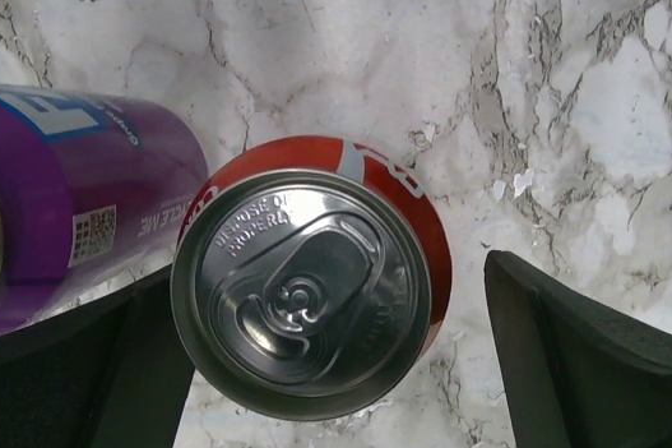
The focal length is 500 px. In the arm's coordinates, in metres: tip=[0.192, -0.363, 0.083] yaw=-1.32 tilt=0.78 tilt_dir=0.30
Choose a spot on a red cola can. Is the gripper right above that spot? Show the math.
Red cola can: at (310, 282)
Going straight down, the gripper lands at: (349, 262)
Offset right in the image: about -0.003 m
Offset up in the image: about 0.006 m (measured in the arm's xy plane; from this camera angle, the point appears below the landing spot)
Image right, in the arm's axes = (cos(yaw), sin(yaw)) = (cos(-1.32), sin(-1.32)) = (0.248, -0.969)
Image up, in the arm's axes = (-sin(yaw), cos(yaw)) = (0.969, 0.248)
Move = offset right * image right + offset up * image up = -0.003 * (0.248, -0.969) + 0.006 * (0.969, 0.248) = (0.005, 0.004) m
New position = tip + move = (0.192, -0.363) + (0.005, 0.004) = (0.197, -0.359) m
Distance to move = sqrt(0.005^2 + 0.004^2) = 0.006 m
Lined up (within 0.02 m)? 0.006 < 0.02, so yes
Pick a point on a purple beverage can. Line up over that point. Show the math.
Purple beverage can: at (80, 184)
Going straight down, the gripper lands at: (349, 262)
Offset right in the image: about -0.064 m
Offset up in the image: about 0.026 m
Image right, in the arm's axes = (cos(yaw), sin(yaw)) = (cos(-1.32), sin(-1.32)) = (0.248, -0.969)
Image up, in the arm's axes = (-sin(yaw), cos(yaw)) = (0.969, 0.248)
Move = offset right * image right + offset up * image up = -0.064 * (0.248, -0.969) + 0.026 * (0.969, 0.248) = (0.009, 0.068) m
New position = tip + move = (0.192, -0.363) + (0.009, 0.068) = (0.201, -0.295) m
Distance to move = sqrt(0.009^2 + 0.068^2) = 0.069 m
Lined up to begin with (within 0.02 m)? 0.069 >= 0.02, so no
